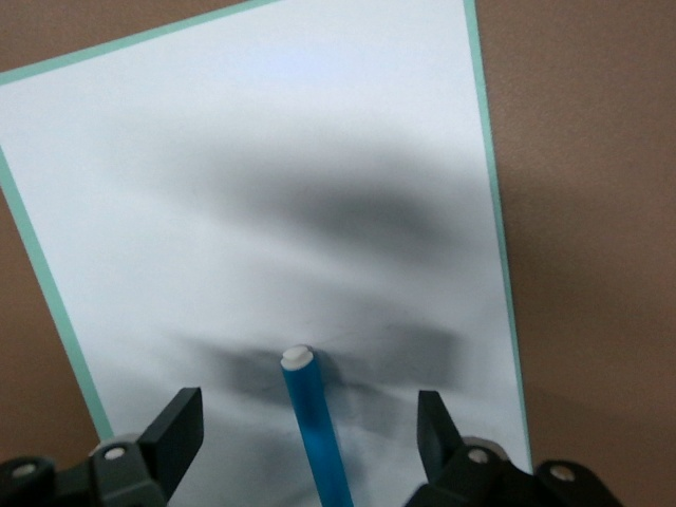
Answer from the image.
Question: How far would my fingertips travel in a straight line to get to the blue marker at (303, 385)? A rough figure will do. Answer in a sentence.
Answer: The gap is 0.02m.

